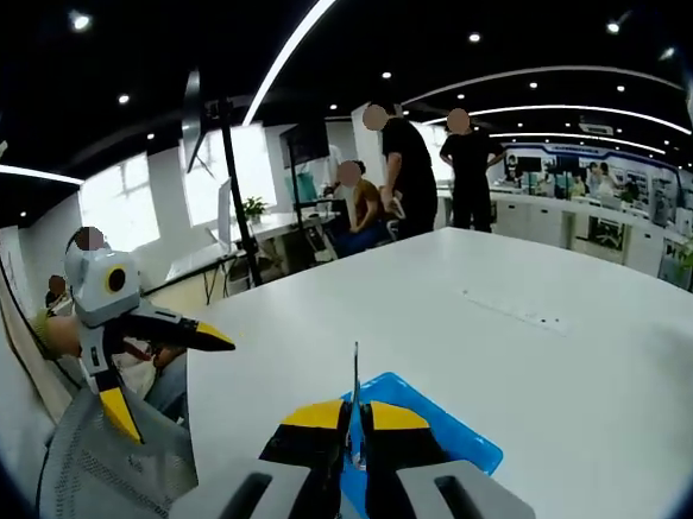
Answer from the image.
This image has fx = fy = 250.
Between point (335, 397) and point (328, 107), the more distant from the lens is point (328, 107).
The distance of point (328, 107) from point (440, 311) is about 456.5 cm.
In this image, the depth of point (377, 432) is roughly 7.1 cm.
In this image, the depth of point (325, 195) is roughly 246.9 cm.
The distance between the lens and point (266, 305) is 60.7 cm.
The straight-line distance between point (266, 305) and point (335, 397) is 36.6 cm.
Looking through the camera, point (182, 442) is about 21.1 cm away.
